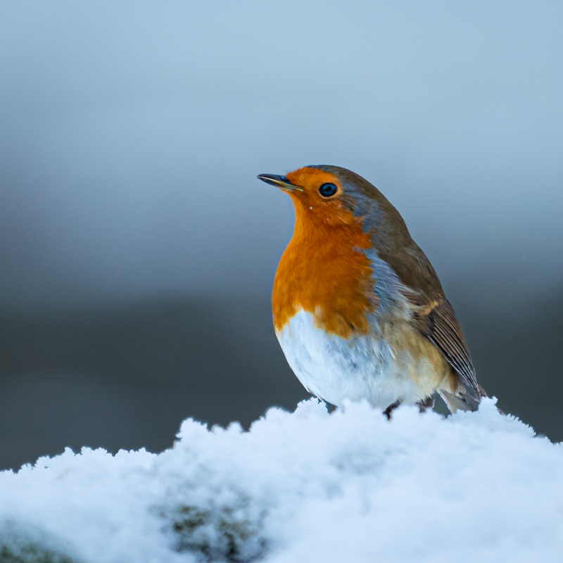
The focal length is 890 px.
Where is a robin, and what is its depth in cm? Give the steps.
Pixel: (364, 300)
Edge pixels: (292, 172), (423, 408)
Size in the image = √((423 − 292)² + (408 − 172)²) = 270 px
Actual size ≈ 9.3 cm
Depth = focal length × actual size ÷ size in the image = 890 × 9.3 ÷ 270 = 30.7 cm
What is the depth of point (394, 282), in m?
0.30
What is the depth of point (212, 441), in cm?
23.4
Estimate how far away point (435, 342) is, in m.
0.31
